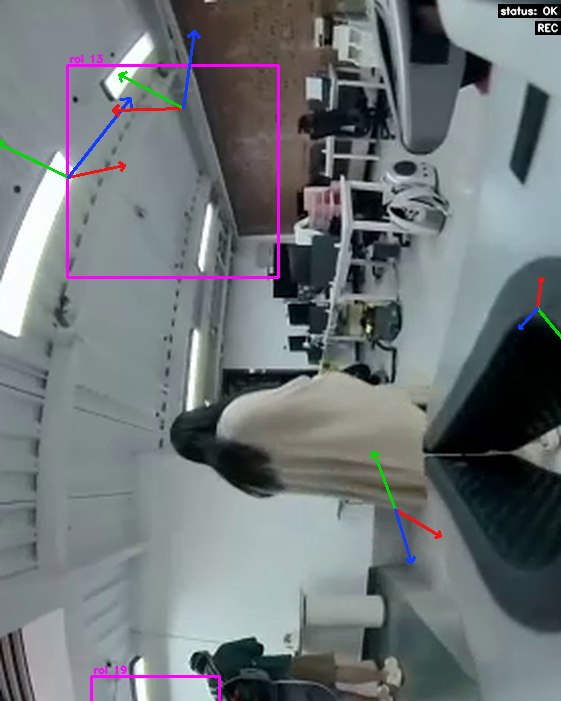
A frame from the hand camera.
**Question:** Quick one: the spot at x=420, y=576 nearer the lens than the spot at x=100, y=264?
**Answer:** yes

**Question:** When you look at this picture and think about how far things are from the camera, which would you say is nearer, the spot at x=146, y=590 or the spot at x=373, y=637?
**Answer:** spot at x=373, y=637

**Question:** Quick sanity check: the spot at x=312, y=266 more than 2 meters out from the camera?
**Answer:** yes

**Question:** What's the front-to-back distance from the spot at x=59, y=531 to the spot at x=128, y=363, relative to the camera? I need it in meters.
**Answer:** 1.55

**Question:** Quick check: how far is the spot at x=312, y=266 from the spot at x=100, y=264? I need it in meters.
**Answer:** 1.94

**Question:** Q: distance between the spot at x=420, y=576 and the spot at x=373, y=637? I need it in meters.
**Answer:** 0.87

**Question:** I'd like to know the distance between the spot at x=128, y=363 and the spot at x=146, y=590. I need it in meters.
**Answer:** 2.40

